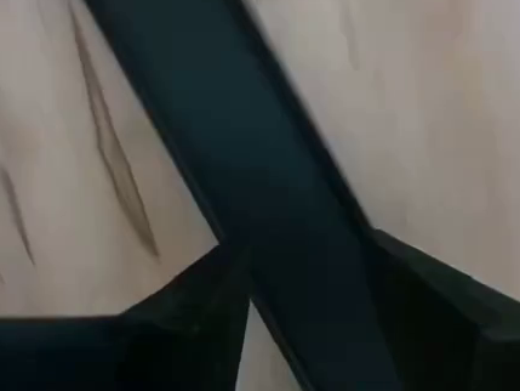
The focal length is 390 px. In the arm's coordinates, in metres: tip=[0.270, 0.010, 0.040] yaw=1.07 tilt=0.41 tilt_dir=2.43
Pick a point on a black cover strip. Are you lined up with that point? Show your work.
Black cover strip: at (278, 207)
Where the gripper would land: (289, 227)
Error right in the picture ≈ -0.005 m
Error up in the picture ≈ 0.009 m
Picture right, in the arm's axes = (cos(yaw), sin(yaw)) = (cos(1.07), sin(1.07)) = (0.480, 0.877)
Picture up, in the arm's axes = (-sin(yaw), cos(yaw)) = (-0.877, 0.480)
Move = error right × picture right + error up × picture up = -0.005 × (0.480, 0.877) + 0.009 × (-0.877, 0.480) = (-0.010, 0.000) m
New position = tip + move = (0.270, 0.010) + (-0.010, 0.000) = (0.260, 0.010) m
Length of the move = √((-0.010)² + 0.000²) = 0.010 m
Lined up (within 0.02 m)? 0.010 < 0.02, so yes
